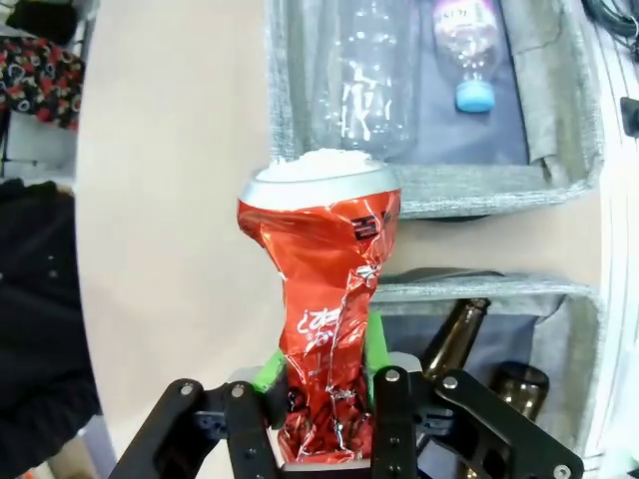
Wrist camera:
I want to know how far the red can at (325, 299) is from the camera. (in inches) Tell me briefly.
About 4.5 inches.

The spot at (353, 213) — depth, in inches? Tell me briefly.
Close to 4.0 inches.

Between the spot at (360, 268) and the spot at (195, 72), which is nearer the lens? Tell me briefly.
the spot at (360, 268)

Quick one: depth of the spot at (6, 264), in inches? Tell me briefly.
Close to 13.6 inches.

I'd like to know the distance between the spot at (360, 268) and the spot at (353, 213). (in inches) Tell me briefly.
Somewhere around 0.8 inches.

Could you estimate how far the spot at (26, 348) is from the camera, in inches? Tell me briefly.
14.1 inches.

How distant is the red can at (325, 299) from the spot at (195, 72), in inches? Tell me briefly.
About 13.4 inches apart.

